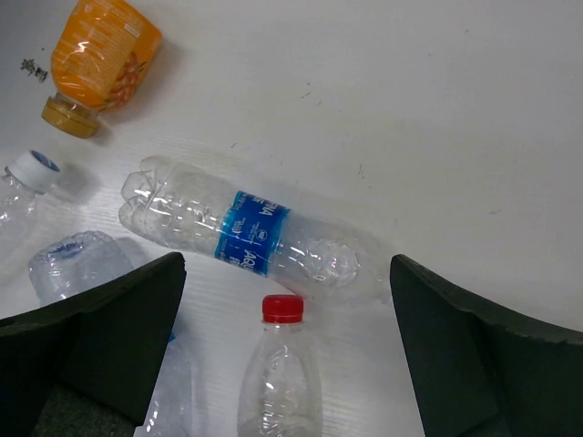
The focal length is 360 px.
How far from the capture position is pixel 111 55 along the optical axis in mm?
283

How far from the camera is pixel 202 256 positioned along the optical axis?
311 millimetres

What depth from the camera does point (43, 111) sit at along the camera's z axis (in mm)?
296

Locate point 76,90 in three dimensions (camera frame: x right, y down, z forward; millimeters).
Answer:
(-180, -101, 285)

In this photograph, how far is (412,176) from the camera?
31.7cm

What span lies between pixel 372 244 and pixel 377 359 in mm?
96

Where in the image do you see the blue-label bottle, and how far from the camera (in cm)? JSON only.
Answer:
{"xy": [252, 238], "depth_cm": 25.4}

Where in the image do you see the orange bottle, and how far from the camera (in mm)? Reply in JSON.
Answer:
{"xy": [98, 50], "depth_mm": 279}

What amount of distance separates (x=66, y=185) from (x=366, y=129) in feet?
0.91

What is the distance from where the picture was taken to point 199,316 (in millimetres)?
304

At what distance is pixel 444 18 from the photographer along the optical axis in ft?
1.10

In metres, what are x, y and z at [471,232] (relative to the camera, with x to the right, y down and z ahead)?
(0.150, 0.015, 0.310)

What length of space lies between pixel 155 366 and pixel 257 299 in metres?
0.19

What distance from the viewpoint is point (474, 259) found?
0.31 m

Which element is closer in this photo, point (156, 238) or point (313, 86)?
point (156, 238)

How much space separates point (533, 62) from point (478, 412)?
36.0 cm

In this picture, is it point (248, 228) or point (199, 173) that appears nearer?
point (248, 228)

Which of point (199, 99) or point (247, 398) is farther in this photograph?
point (199, 99)

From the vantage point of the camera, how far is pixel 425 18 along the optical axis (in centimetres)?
33.5
